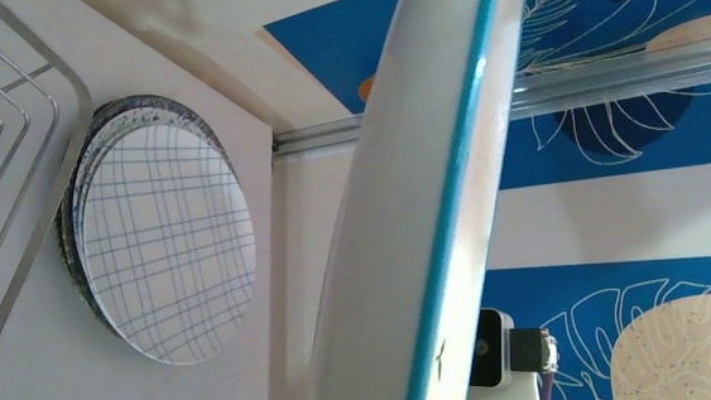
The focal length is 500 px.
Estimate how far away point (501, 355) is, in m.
0.257
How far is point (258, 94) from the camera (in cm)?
70.4
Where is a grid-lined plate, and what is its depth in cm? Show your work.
Pixel: (163, 236)
Opposite edges: (133, 130), (201, 360)
Apparent size = √((201 − 133)² + (360 − 130)²) = 240 px
Real size ≈ 24.8 cm
Depth = focal length × real size ÷ apparent size = 500 × 24.8 ÷ 240 = 51.7 cm
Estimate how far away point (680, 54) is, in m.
0.586
